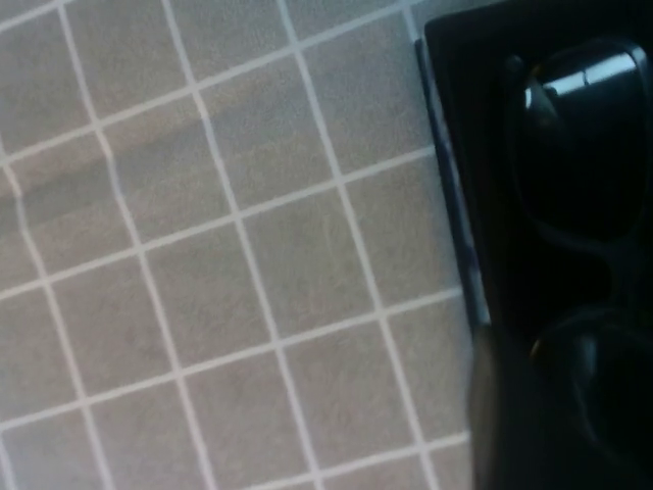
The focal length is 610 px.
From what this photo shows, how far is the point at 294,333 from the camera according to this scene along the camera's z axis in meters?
0.222

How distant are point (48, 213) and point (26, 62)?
57 mm

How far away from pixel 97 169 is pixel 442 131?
127mm

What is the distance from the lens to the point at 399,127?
213 mm

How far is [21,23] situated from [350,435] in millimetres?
196

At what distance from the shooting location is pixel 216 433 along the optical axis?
228 mm

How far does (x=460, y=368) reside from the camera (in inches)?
8.39

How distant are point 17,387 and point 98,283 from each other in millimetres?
53

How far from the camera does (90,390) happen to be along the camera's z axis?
235mm

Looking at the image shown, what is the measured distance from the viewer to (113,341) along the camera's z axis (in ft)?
0.765

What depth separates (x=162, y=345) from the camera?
230mm

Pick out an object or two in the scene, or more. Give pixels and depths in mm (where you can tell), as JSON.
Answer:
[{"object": "case", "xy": [449, 204], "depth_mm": 211}, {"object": "glasses", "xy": [584, 123]}]

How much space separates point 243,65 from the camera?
221mm

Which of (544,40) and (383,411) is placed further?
(383,411)

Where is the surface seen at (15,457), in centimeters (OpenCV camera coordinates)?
(-11.8, 8.0, 24.1)

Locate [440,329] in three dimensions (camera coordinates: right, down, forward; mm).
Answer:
(43, 27, 213)
